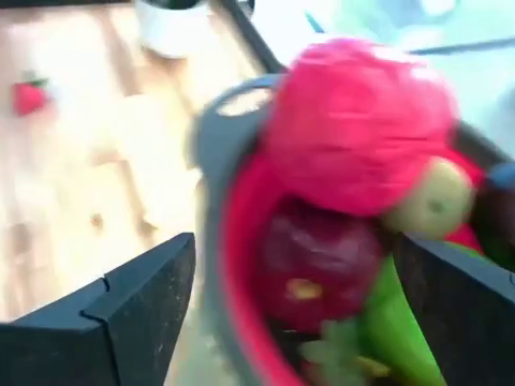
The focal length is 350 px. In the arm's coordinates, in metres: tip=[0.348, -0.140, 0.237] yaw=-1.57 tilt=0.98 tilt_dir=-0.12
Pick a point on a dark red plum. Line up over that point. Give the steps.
Dark red plum: at (317, 257)
Where the gripper would land: (267, 313)
Error right in the picture ≈ 0.016 m
Error up in the picture ≈ 0.016 m
Picture right, in the arm's axes = (cos(yaw), sin(yaw)) = (cos(-1.57), sin(-1.57)) = (0.001, -1.000)
Picture up, in the arm's axes = (-sin(yaw), cos(yaw)) = (1.000, 0.001)
Move = error right · picture right + error up · picture up = 0.016 · (0.001, -1.000) + 0.016 · (1.000, 0.001) = (0.016, -0.016) m
Target = tip + move = (0.348, -0.140) + (0.016, -0.016) = (0.364, -0.156) m
Distance to move = √(0.016² + (-0.016)²) = 0.023 m
Lined up before the move (within 0.02 m)? 0.023 ≥ 0.02, so no
